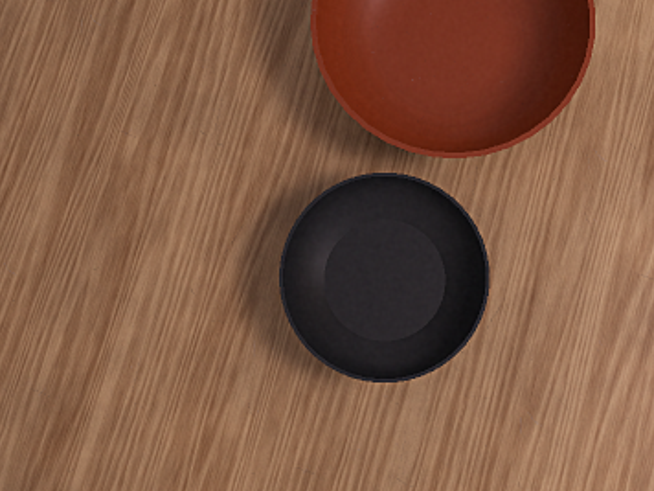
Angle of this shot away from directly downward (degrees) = 8
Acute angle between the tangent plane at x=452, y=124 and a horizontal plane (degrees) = 32
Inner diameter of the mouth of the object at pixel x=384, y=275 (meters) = 0.107
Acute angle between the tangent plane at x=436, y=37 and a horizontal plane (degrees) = 0
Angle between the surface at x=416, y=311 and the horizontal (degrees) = 0
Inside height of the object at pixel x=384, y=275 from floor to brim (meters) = 0.022
